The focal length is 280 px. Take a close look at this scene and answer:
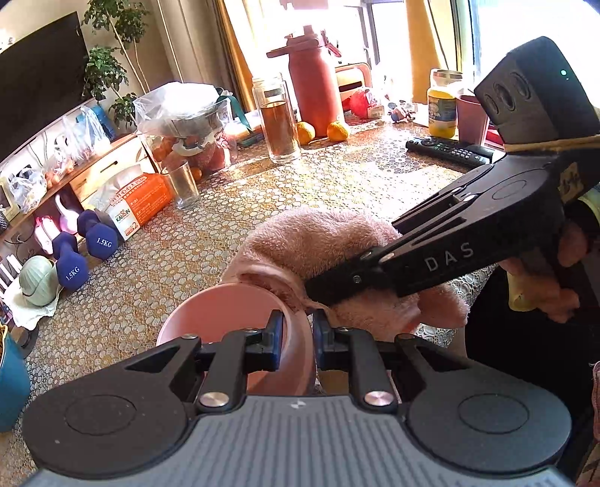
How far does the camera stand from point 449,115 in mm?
444

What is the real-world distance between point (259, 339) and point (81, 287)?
1.437 ft

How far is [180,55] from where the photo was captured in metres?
1.30

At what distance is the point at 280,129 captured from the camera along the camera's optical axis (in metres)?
0.48

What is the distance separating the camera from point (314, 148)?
1.808ft

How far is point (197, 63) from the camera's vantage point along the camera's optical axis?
1341 millimetres

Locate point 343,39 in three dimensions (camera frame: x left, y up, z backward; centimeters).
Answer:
(-40.9, 184.9, -193.9)

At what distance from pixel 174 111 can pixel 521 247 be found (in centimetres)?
50.5

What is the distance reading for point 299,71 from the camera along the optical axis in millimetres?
506

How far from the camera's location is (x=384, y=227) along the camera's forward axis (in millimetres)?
148

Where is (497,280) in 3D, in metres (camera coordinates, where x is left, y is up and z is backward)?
(-0.232, -0.036, -0.263)

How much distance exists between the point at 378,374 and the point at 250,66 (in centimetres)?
165.9

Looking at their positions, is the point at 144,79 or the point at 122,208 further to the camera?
the point at 144,79

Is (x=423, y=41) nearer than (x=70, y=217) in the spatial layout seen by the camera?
Yes

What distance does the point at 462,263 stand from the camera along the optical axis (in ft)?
0.31

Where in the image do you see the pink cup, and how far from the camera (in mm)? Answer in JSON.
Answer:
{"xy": [225, 318], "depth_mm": 161}

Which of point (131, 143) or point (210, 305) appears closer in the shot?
point (210, 305)

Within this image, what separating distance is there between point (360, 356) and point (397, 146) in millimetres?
511
